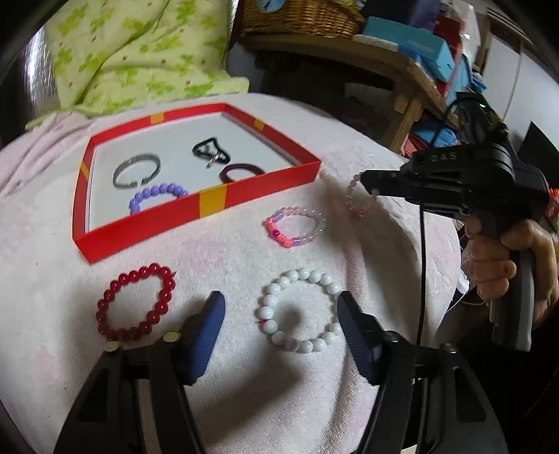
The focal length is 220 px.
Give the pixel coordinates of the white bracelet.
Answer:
(300, 311)

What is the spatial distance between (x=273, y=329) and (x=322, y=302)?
0.144 ft

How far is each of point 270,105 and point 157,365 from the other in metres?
0.60

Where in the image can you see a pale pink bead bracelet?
(358, 199)

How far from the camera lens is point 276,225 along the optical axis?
0.641 ft

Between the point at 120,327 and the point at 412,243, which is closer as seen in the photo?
the point at 120,327

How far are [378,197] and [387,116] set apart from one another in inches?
23.59

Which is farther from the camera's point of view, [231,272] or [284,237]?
[284,237]

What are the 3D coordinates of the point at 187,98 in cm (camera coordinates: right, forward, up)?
(-26.7, 48.5, 41.3)

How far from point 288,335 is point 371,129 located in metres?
0.83

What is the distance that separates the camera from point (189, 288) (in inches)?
5.55

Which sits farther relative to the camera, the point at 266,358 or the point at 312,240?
the point at 312,240

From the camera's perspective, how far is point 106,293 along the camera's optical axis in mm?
116

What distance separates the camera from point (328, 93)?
78.1 centimetres

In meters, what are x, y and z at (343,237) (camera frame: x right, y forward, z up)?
(0.063, 0.201, 0.002)

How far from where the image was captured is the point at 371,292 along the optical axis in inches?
6.66

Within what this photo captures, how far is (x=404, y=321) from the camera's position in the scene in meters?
0.16

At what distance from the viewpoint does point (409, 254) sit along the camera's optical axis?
0.698ft

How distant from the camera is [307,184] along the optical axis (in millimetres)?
252

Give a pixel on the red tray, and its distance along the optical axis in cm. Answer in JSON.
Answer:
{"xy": [210, 206], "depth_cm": 18.0}
